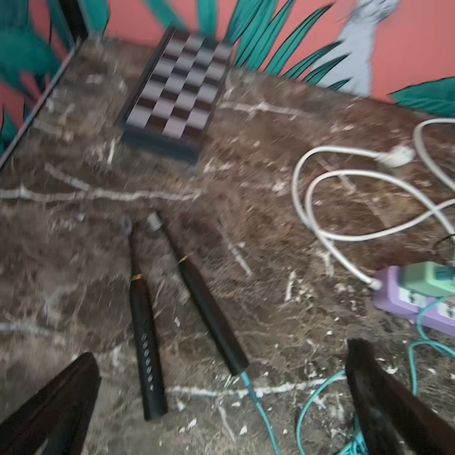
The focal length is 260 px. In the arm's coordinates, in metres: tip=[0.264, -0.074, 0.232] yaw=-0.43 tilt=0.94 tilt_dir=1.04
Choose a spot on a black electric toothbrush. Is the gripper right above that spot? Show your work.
Black electric toothbrush: pixel (228, 346)
Going straight down, the gripper lands at: (194, 360)
Gap right in the image ≈ 0.036 m
Gap up in the image ≈ 0.012 m
Image right, in the arm's axes = (cos(yaw), sin(yaw)) = (cos(-0.43), sin(-0.43)) = (0.909, -0.417)
Image up, in the arm's axes = (-sin(yaw), cos(yaw)) = (0.417, 0.909)
Move = gap right × image right + gap up × image up = 0.036 × (0.909, -0.417) + 0.012 × (0.417, 0.909) = (0.038, -0.004) m
Goal = tip + move = (0.264, -0.074) + (0.038, -0.004) = (0.302, -0.078) m
Length of the move = √(0.038² + (-0.004)²) = 0.038 m
Lined up (within 0.02 m)? 0.038 ≥ 0.02, so no
